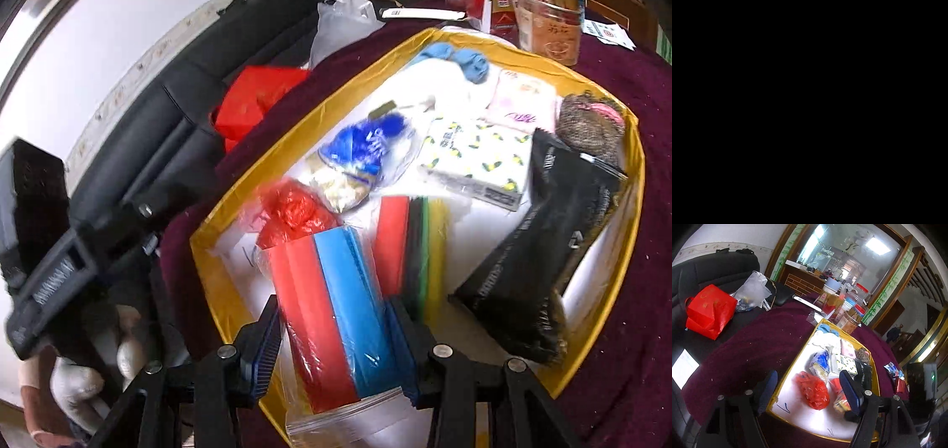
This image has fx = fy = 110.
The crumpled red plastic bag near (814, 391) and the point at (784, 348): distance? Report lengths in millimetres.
117 millimeters
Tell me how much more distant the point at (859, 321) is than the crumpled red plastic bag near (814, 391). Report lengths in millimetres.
244 millimeters
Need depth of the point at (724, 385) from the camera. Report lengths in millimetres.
111 millimeters
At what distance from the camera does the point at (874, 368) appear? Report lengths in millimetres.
285 millimeters
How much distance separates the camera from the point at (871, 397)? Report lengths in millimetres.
64 millimeters
